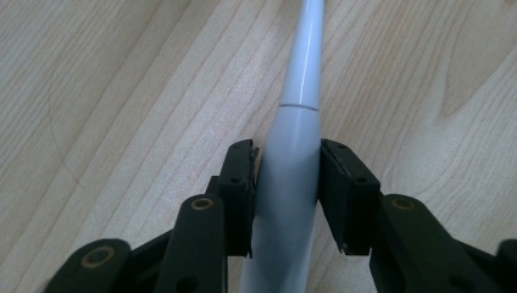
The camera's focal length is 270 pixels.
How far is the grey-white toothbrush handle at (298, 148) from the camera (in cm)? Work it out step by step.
Physical span ~ 1.8 cm
Opposite edges: (267, 143), (318, 152)
Apparent span = sqrt((318 - 267)**2 + (152 - 143)**2) = 52 px
Depth = focal length * physical span / apparent span = 270 * 1.8 / 52 = 9.3 cm
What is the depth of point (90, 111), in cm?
11.5
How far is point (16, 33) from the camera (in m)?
0.115
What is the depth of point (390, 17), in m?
0.114
